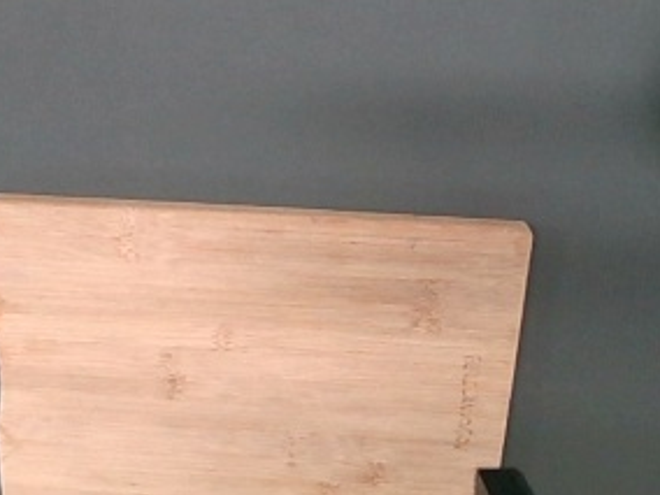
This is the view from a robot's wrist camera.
How far are the spot at (612,231) and the spot at (438,242) from each other? Use cm. Digits only.
=> 10.6
Find the cutting board. Give the pixel, then the depth in cm. It may not be in the frame, in which case answer "None".
=> (254,368), 57.0 cm
